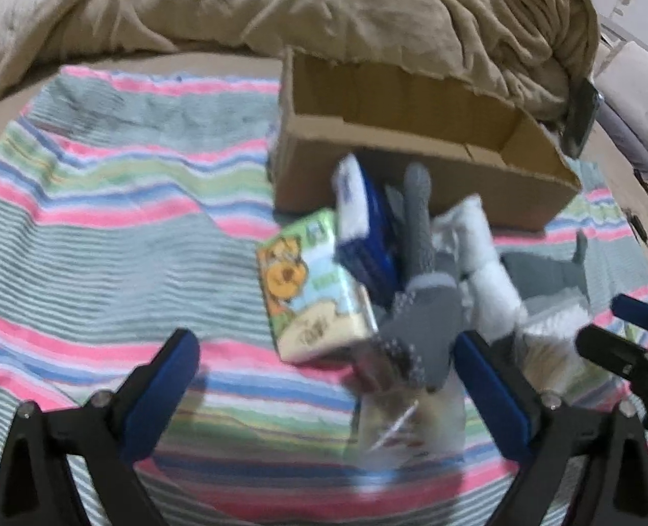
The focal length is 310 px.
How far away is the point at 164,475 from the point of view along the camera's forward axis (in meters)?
0.090

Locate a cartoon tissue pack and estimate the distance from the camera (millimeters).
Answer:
[311,289], 143 millimeters

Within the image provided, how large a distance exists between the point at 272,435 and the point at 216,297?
2.97 inches

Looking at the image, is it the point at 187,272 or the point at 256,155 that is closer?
the point at 187,272

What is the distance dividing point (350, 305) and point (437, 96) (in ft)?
0.739

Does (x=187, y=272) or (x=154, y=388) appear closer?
(x=154, y=388)

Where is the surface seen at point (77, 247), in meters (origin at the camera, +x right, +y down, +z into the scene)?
(-0.170, -0.008, 0.167)

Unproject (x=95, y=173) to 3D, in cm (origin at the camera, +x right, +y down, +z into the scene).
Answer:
(-18.8, -7.1, 19.9)

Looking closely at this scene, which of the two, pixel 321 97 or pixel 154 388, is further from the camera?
pixel 321 97

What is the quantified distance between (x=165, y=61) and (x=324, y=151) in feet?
1.195

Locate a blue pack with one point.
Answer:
(365, 228)

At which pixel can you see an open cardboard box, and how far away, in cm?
[407, 151], 15.6 cm

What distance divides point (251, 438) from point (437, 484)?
9.8cm

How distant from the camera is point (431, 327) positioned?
113mm

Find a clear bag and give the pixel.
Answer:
(402, 421)

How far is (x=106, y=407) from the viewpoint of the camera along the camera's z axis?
2.43 inches

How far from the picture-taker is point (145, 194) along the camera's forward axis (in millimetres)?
189

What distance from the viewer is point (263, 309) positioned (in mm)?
162

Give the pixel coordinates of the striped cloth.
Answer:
(87,233)

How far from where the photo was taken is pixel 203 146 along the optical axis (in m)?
0.248

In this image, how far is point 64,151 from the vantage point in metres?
0.199

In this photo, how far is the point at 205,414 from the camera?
0.116m
